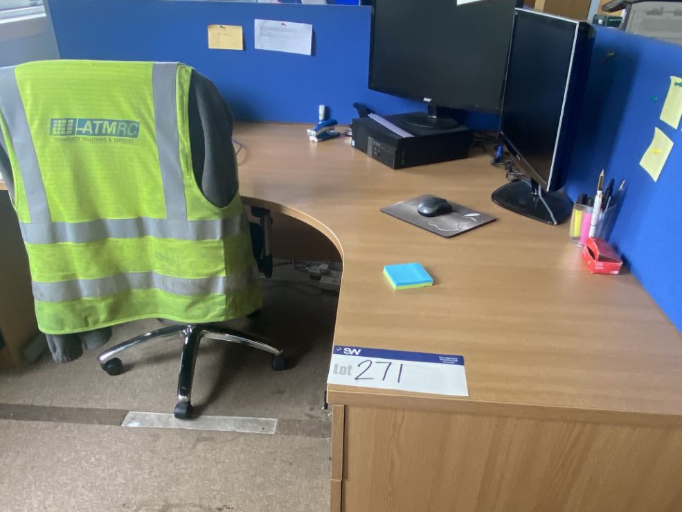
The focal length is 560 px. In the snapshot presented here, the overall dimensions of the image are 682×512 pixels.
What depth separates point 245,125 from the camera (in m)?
2.30

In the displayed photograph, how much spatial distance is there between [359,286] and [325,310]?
1.31m

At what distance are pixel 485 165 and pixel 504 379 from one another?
1.16 metres

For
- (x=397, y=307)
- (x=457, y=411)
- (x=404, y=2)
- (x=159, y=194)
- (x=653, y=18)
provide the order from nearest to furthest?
(x=457, y=411), (x=397, y=307), (x=159, y=194), (x=404, y=2), (x=653, y=18)

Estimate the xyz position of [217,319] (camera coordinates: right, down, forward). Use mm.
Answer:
(-359, 192, 1602)

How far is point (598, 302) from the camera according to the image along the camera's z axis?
109cm

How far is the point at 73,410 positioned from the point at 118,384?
18 centimetres

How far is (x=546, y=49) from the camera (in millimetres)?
1368

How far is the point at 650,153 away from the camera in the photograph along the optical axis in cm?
119

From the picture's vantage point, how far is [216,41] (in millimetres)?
2216

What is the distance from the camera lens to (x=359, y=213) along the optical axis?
4.81ft

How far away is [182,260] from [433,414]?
0.92 meters

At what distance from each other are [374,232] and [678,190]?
2.02 ft

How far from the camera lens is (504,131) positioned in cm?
173

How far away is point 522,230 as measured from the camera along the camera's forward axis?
1.40 meters

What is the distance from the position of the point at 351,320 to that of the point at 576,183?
91 cm

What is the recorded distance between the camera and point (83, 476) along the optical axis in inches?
61.1

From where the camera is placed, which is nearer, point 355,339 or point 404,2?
point 355,339

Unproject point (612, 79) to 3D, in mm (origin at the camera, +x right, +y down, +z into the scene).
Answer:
(639, -405, 1404)

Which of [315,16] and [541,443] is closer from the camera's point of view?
[541,443]

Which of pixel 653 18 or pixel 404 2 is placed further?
pixel 653 18

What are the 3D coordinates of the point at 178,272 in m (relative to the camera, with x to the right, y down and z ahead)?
(-0.45, 0.05, 1.55)

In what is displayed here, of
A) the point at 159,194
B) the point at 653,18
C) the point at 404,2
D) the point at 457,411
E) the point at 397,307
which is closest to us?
the point at 457,411
